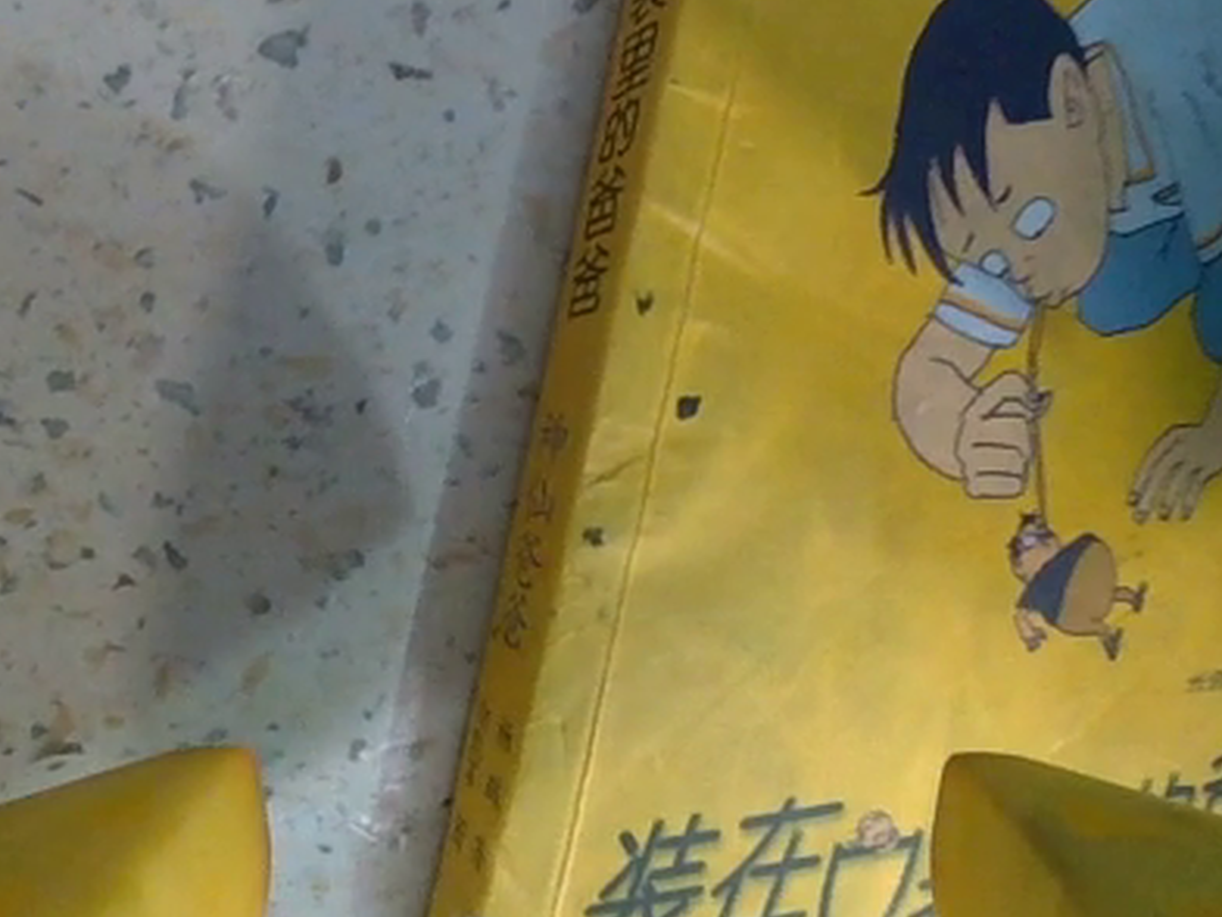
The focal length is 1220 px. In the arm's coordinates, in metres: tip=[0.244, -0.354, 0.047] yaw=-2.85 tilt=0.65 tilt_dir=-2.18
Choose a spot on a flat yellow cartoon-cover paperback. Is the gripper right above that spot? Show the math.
Flat yellow cartoon-cover paperback: pixel (986, 251)
Going straight down, the gripper lands at: (429, 688)
Gap right in the picture ≈ 0.061 m
Gap up in the picture ≈ 0.044 m
Picture right, in the arm's axes = (cos(yaw), sin(yaw)) = (cos(-2.85), sin(-2.85)) = (-0.958, -0.287)
Picture up, in the arm's axes = (-sin(yaw), cos(yaw)) = (0.287, -0.958)
Move = gap right × picture right + gap up × picture up = 0.061 × (-0.958, -0.287) + 0.044 × (0.287, -0.958) = (-0.046, -0.060) m
Target = tip + move = (0.244, -0.354) + (-0.046, -0.060) = (0.198, -0.414) m
Length of the move = √((-0.046)² + (-0.060)²) = 0.076 m
Lined up (within 0.02 m)? 0.076 ≥ 0.02, so no
